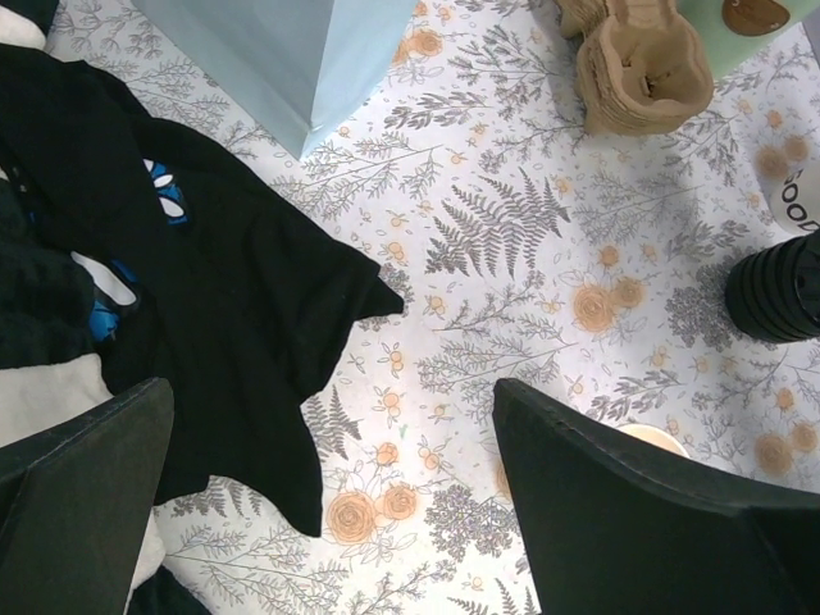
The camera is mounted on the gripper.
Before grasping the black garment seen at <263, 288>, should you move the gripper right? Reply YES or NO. NO
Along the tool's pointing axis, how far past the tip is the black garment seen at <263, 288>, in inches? 8.1in
